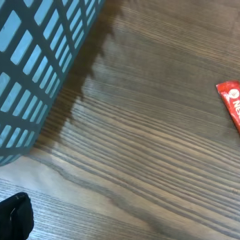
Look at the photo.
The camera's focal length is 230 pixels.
**Question:** How far away from the fingertips is the red stick sachet near (237,113)?
A. 9.2 cm
B. 28.0 cm
C. 5.3 cm
D. 16.0 cm
**Answer:** B

